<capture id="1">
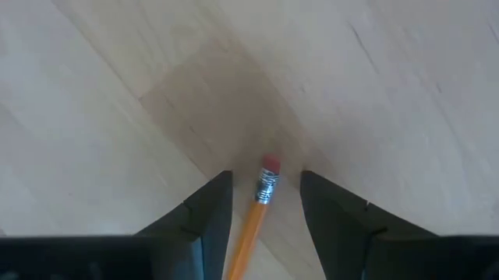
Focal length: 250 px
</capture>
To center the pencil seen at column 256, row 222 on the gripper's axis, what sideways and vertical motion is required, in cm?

0.7 left; 2.0 down

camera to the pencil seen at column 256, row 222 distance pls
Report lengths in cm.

11.5

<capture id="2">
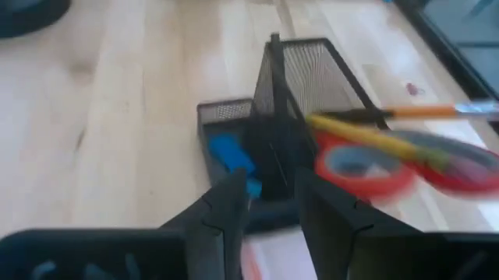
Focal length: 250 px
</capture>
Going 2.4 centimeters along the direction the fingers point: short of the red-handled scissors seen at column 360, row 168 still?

No.

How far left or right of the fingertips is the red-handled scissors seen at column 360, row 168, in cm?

4.2 right

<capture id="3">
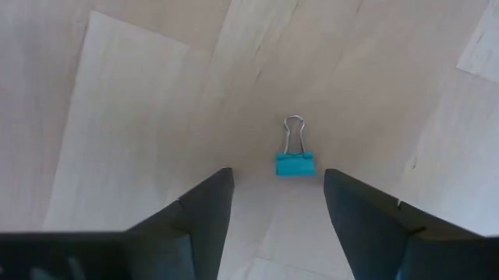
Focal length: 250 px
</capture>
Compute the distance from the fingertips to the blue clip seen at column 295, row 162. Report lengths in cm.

1.3

